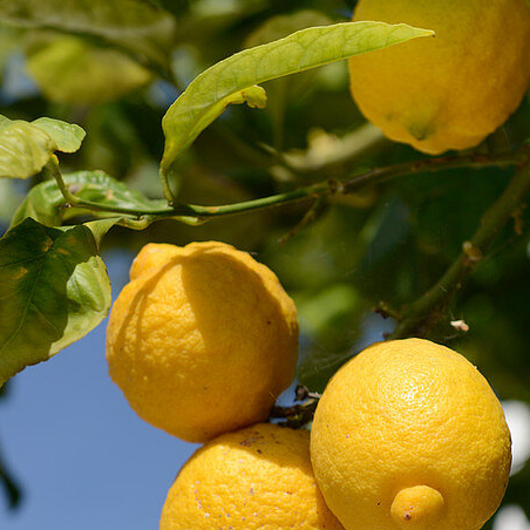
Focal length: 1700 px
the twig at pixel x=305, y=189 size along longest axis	156 millimeters
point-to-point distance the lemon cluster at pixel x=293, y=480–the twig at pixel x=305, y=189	104 millimeters
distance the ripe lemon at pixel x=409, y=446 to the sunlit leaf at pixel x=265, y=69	123 millimeters
